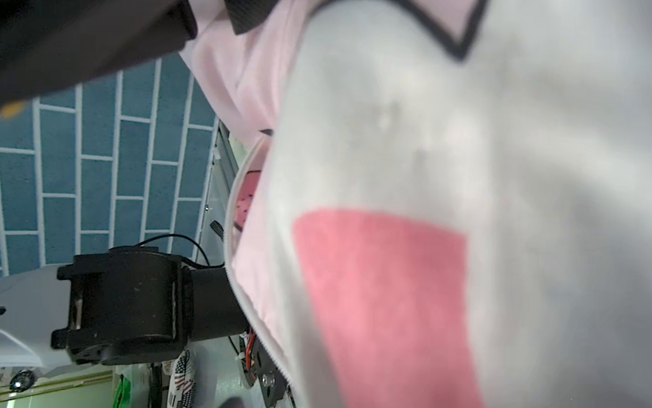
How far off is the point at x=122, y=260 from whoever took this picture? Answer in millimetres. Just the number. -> 358
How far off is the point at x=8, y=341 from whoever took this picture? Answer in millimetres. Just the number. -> 316
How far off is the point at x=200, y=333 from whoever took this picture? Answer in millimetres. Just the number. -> 374
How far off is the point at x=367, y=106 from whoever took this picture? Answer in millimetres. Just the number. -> 63
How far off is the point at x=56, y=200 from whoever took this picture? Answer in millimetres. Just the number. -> 611
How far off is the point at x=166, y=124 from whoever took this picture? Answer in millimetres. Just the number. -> 590
